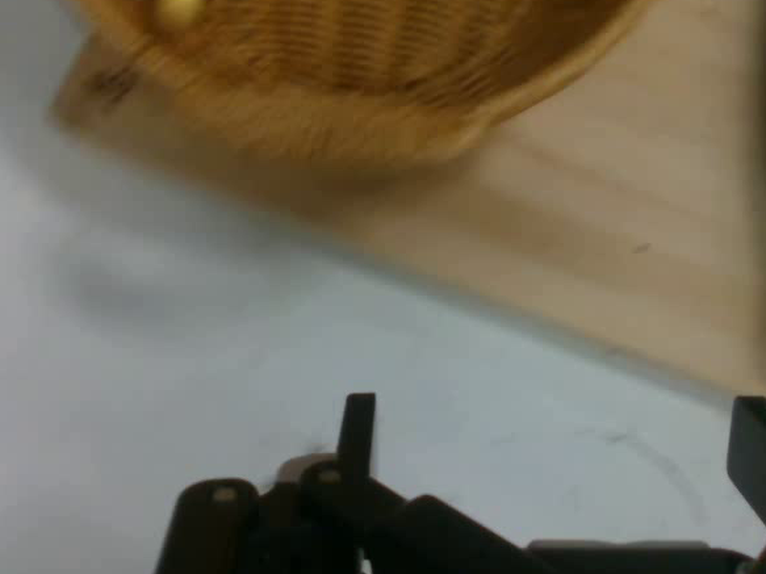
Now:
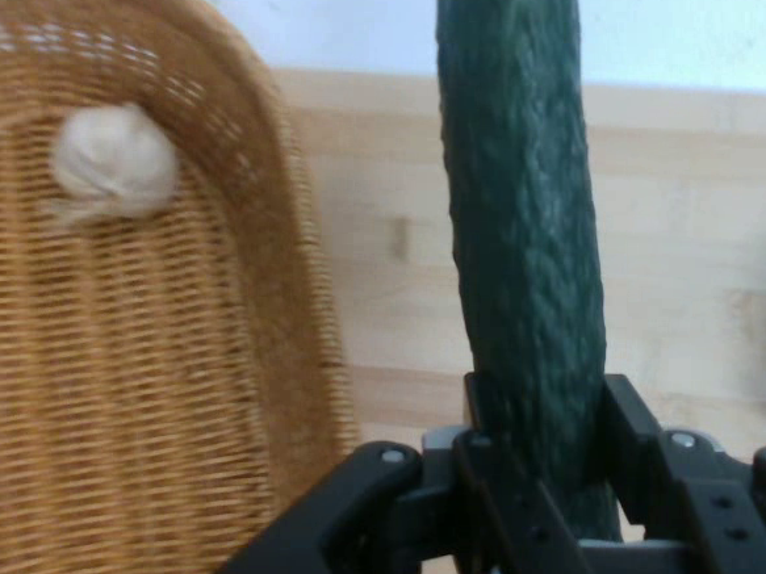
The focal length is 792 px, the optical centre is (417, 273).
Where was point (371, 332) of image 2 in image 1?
out of view
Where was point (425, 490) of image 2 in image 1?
moved
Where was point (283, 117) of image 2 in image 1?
out of view
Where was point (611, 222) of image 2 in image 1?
out of view
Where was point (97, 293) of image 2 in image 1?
out of view
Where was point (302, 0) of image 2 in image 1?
out of view
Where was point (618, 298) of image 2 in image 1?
out of view
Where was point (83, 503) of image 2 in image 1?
out of view
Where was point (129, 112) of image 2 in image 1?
out of view
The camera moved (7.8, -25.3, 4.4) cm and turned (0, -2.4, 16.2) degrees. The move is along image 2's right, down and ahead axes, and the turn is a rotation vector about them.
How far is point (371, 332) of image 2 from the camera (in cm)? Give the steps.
Match in image 1: out of view, so can't triangulate
Depth ≈ 34.6 cm
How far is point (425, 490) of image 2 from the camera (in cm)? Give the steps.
Match in image 1: it moved, so can't triangulate
Depth ≈ 13.3 cm
